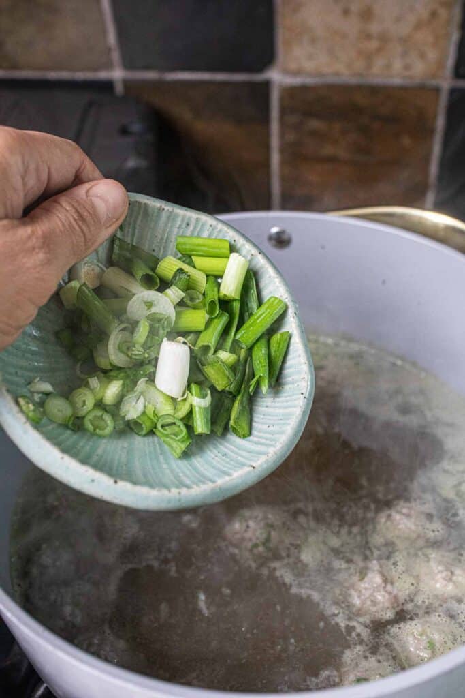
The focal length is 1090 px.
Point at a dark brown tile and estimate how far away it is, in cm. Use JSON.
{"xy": [356, 145], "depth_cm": 70.3}
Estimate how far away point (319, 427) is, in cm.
50.9
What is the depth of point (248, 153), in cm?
73.2
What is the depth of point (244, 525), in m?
0.465
